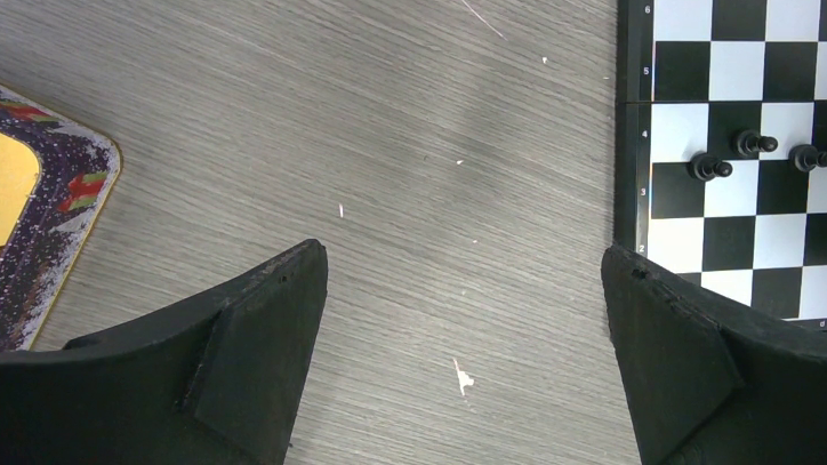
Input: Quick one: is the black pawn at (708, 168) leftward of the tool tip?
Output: nope
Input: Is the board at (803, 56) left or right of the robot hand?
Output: right
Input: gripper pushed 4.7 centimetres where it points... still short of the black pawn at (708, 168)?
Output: yep
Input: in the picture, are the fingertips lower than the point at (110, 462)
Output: nope
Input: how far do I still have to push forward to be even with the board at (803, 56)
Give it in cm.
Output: 14.9 centimetres
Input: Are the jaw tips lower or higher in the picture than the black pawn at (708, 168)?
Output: lower
